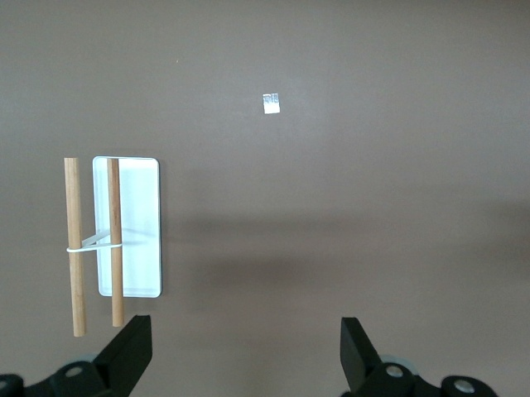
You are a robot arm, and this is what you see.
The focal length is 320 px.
[INFO] measured depth of the small white tray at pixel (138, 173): 525 millimetres
[INFO] offset from gripper axis to the rod at pixel (70, 163): Left: 234 millimetres, then up: 90 millimetres
[INFO] sideways and up-down end effector shift to the small white tray: Left: 202 millimetres, then up: 78 millimetres
